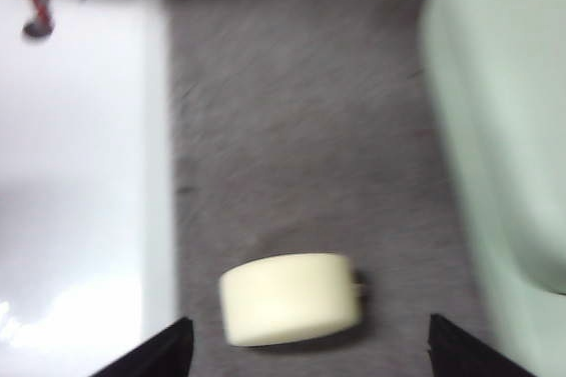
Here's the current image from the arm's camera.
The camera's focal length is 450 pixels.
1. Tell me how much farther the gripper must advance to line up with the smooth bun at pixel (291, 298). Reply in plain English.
The axial distance from the jaws to the smooth bun at pixel (291, 298) is 6.3 centimetres.
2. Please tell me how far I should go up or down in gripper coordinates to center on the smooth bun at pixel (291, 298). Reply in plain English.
The gripper's vertical error to the smooth bun at pixel (291, 298), expressed in its own frame, is 2.7 centimetres down.
